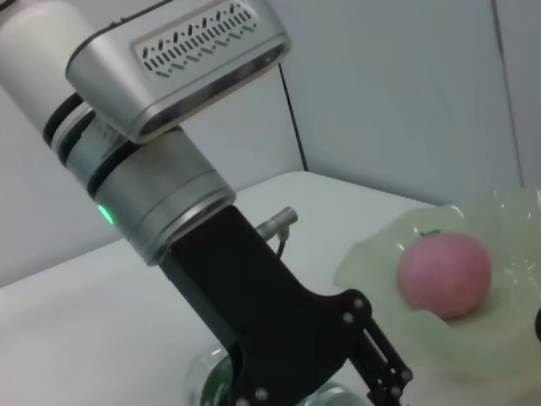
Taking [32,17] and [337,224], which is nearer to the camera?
[32,17]

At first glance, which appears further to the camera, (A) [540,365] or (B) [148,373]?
(B) [148,373]

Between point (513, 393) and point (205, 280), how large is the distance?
0.755 ft

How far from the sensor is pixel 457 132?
72.6 centimetres

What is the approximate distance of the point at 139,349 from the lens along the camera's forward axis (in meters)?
0.662

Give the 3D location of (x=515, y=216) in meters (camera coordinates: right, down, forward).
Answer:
(0.190, 0.010, 0.621)

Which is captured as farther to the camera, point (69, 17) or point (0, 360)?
point (0, 360)

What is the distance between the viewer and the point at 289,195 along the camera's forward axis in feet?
3.104

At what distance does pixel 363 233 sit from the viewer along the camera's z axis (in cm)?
77.9

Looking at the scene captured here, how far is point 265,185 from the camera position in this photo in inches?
39.44

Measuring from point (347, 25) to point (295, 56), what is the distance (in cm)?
13.9

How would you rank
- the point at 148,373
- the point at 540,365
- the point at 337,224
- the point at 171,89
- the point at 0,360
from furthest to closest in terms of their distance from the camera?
1. the point at 337,224
2. the point at 0,360
3. the point at 148,373
4. the point at 540,365
5. the point at 171,89

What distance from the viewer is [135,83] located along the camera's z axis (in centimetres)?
32.3

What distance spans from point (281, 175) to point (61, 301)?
34.2cm

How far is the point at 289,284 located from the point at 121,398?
0.280m

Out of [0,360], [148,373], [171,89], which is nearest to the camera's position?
[171,89]

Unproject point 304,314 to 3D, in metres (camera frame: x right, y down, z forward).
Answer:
(0.015, 0.050, 0.359)

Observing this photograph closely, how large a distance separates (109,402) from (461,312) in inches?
10.26

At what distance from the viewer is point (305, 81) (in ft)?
3.136

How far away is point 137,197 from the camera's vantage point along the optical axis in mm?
363

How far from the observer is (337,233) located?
2.608ft

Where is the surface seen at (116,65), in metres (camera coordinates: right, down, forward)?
(-0.061, -0.055, 0.324)

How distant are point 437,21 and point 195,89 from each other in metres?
0.421
